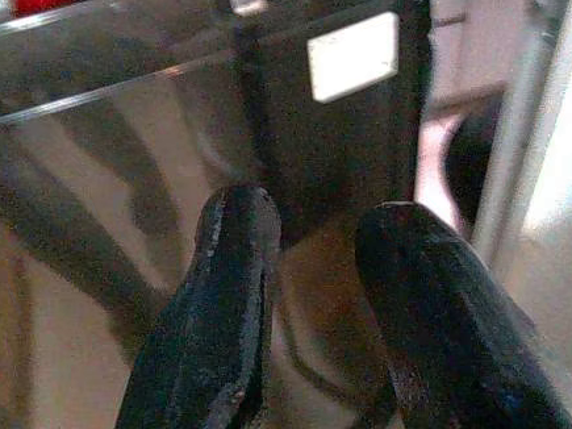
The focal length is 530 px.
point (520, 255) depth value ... 49.0 cm
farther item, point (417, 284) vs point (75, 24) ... Point (75, 24)
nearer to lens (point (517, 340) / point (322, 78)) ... Point (517, 340)
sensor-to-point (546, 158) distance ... 38.5 cm
